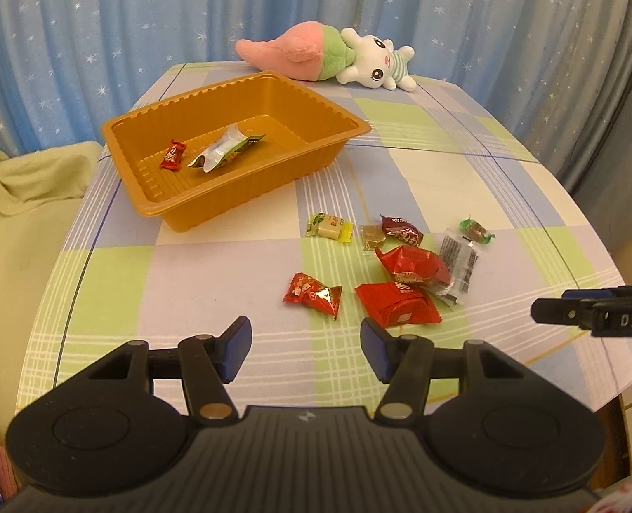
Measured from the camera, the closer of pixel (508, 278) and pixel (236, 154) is pixel (508, 278).
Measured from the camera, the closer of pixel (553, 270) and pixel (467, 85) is pixel (553, 270).
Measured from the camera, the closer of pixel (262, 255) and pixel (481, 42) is pixel (262, 255).
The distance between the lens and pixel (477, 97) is 89.2 cm.
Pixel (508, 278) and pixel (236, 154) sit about 35.7 cm from each other.
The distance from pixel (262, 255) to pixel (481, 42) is 101.3 cm.
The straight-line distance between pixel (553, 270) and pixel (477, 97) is 86.8 cm.
